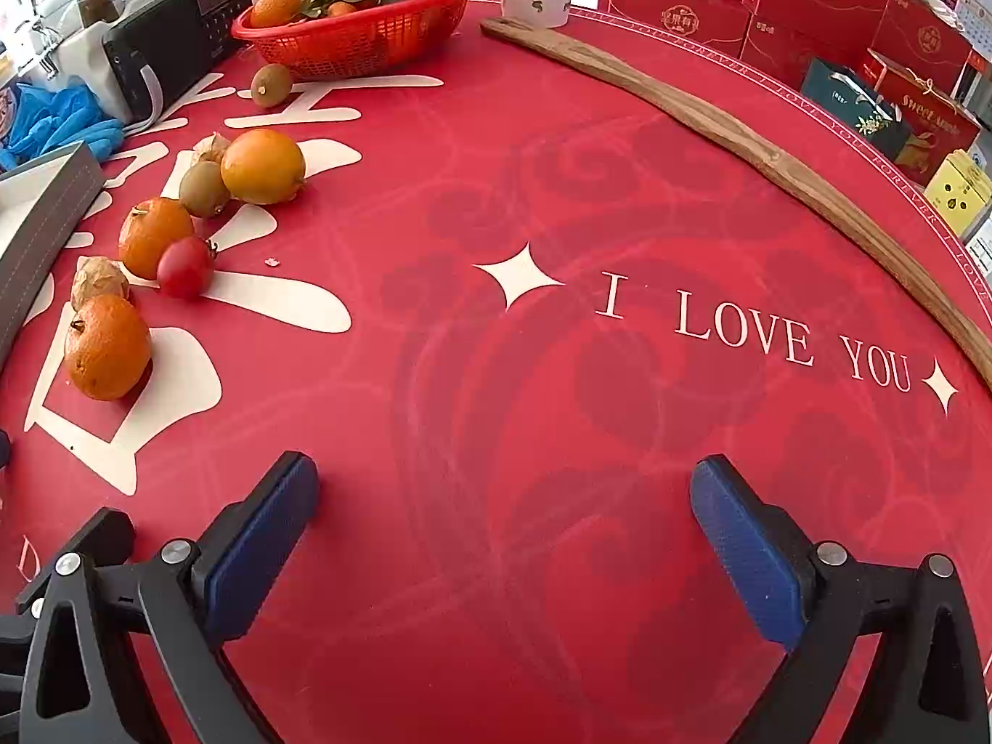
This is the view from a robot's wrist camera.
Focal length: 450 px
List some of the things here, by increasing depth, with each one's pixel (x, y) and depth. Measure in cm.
red cherry tomato: [185, 269], 13.0 cm
orange fruit: [155, 224], 13.1 cm
orange fruit: [261, 166], 14.9 cm
red gift box: [785, 54], 89.5 cm

